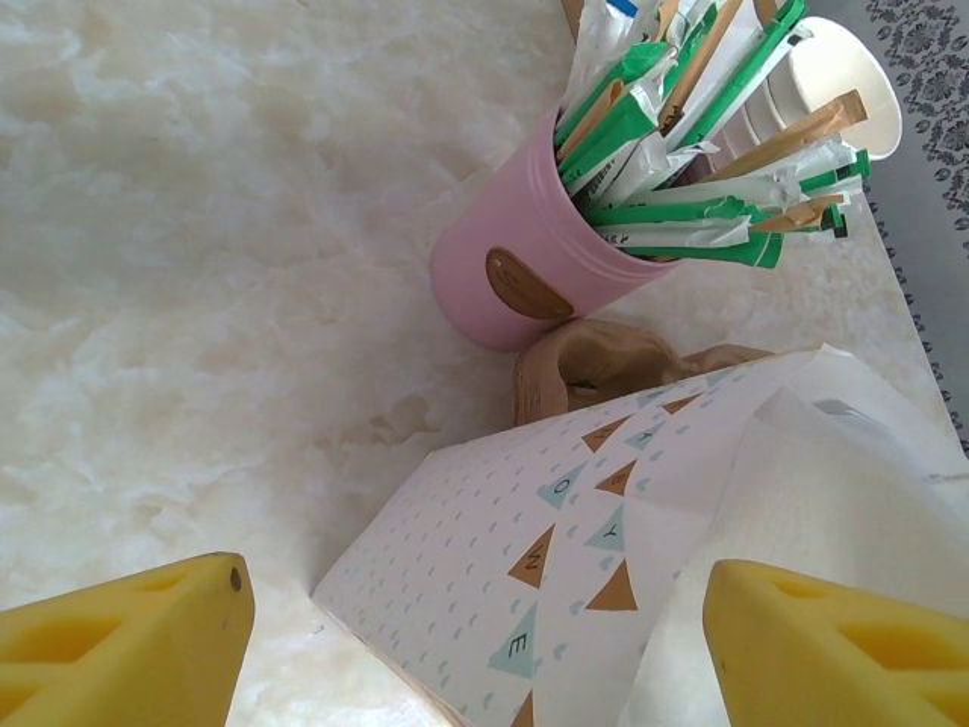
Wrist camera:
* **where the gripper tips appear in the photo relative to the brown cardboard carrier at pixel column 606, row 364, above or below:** below
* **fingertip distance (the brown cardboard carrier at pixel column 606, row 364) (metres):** 0.290
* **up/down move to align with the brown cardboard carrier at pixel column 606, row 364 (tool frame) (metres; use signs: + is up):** -0.088
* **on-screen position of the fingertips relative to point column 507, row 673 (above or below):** above
